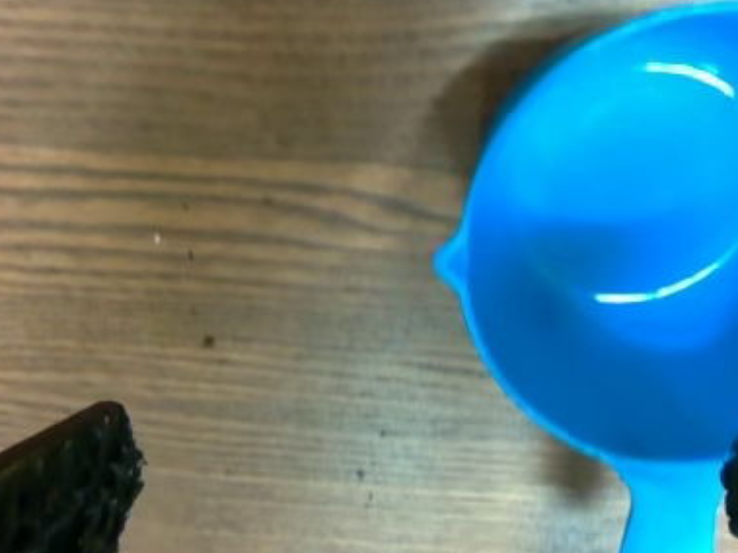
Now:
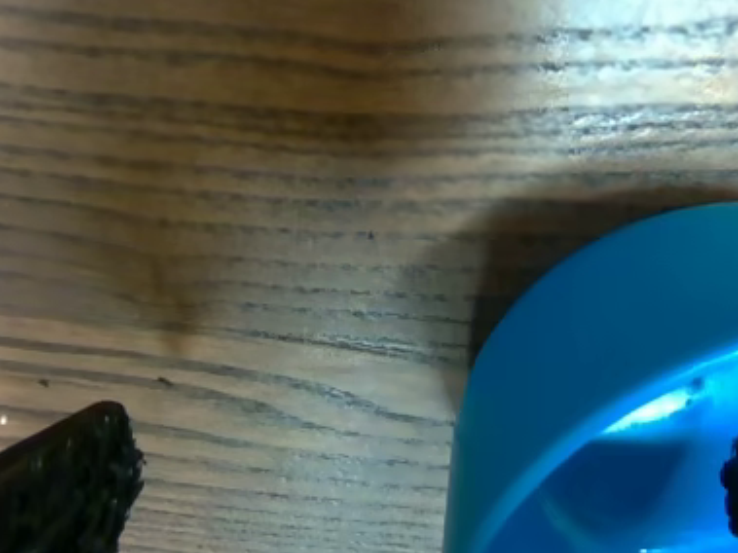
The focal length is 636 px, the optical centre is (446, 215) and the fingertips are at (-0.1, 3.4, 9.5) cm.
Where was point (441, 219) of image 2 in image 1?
[452, 61]
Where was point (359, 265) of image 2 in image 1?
[400, 101]
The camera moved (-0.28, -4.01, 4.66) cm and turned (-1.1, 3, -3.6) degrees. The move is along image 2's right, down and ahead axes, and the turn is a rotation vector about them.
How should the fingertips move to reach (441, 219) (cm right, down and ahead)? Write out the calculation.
Match in image 1: (452, 61)
Lens distortion: small
Corrected for the turn = (452, 61) rotated by (1.1, -3, 3.6) degrees = (429, 48)
Parallax in y = 48 - 219 = -171 px
Pixels from centre = 48 - 215 = -167 px
Depth = (focal length × move down - pixels from centre × move ahead) / parallax = (636 × (-4.01) - (-167) × 4.66) / (-171) = (-2550.36 - (-778.22)) / (-171) = -1772.14 / (-171) = 10.4 cm
Right of the camera = (x - centre x) × depth / focal length = (441 - 446) × 10.4 / 636 = -0.1 cm
Down from the camera = (y - centre y) × depth / focal length = (219 - 215) × 10.4 / 636 = 0.1 cm
Offset = (right, down, depth) - fingertips = (-0.1, 0.1, 10.4) - (-0.1, 3.4, 9.5) = (0.0, -3.3, 0.9) cm
Between the fingers? no
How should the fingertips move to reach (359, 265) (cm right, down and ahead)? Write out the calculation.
Match in image 1: (400, 101)
Lens distortion: small
Corrected for the turn = (400, 101) rotated by (1.1, -3, 3.6) degrees = (374, 84)
Parallax in y = 84 - 265 = -181 px
Pixels from centre = 84 - 215 = -131 px
Depth = (focal length × move down - pixels from centre × move ahead) / parallax = (636 × (-4.01) - (-131) × 4.66) / (-181) = (-2550.36 - (-610.46)) / (-181) = -1939.9 / (-181) = 10.7 cm
Right of the camera = (x - centre x) × depth / focal length = (359 - 446) × 10.7 / 636 = -1.5 cm
Down from the camera = (y - centre y) × depth / focal length = (265 - 215) × 10.7 / 636 = 0.8 cm
Offset = (right, down, depth) - fingertips = (-1.5, 0.8, 10.7) - (-0.1, 3.4, 9.5) = (-1.4, -2.6, 1.2) cm
Between the fingers? no
